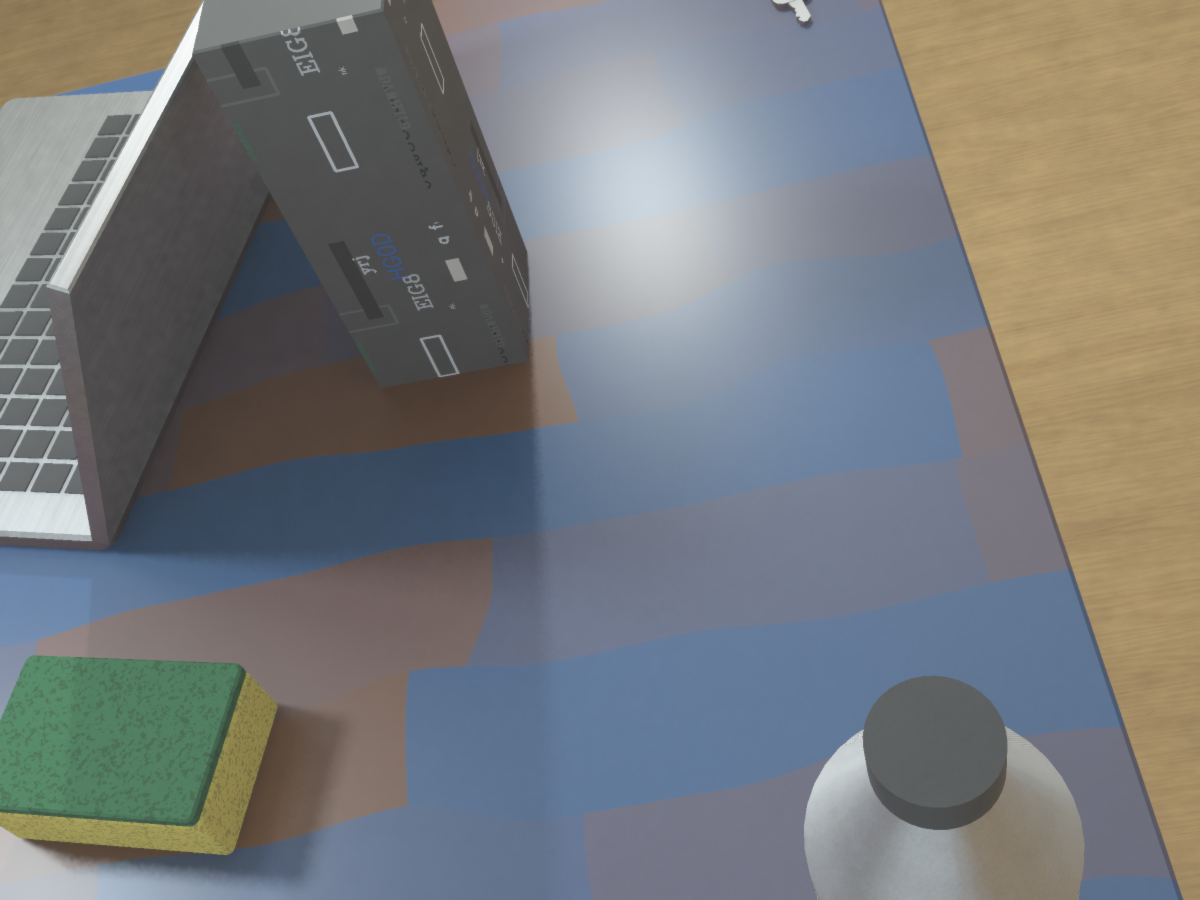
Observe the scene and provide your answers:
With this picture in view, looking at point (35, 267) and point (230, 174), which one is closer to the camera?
point (230, 174)

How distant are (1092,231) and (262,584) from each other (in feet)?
4.57

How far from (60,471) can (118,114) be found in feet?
0.87

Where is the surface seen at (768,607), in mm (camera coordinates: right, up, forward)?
(66, -61, 531)

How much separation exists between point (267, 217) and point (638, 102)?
0.21 meters

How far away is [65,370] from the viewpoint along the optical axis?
19.65 inches

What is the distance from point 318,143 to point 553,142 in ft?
0.71

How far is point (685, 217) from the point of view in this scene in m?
0.67

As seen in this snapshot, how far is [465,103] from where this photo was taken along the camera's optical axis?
0.59 metres

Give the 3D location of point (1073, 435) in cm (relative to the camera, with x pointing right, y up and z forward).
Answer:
(53.6, 1.6, 154.2)

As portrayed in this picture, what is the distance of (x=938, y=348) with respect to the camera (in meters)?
0.59

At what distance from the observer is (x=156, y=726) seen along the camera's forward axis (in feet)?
1.70

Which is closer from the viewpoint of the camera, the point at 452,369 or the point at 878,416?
the point at 878,416

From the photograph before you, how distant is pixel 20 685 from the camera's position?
0.54 metres

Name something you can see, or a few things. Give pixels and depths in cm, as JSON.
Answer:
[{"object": "sponge", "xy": [132, 752], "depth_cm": 51.4}, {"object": "laptop", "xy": [109, 289], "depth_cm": 50.2}]

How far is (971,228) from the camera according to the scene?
5.758 ft

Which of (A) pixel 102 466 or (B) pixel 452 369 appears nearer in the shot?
(A) pixel 102 466

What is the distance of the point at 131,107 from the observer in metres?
0.81
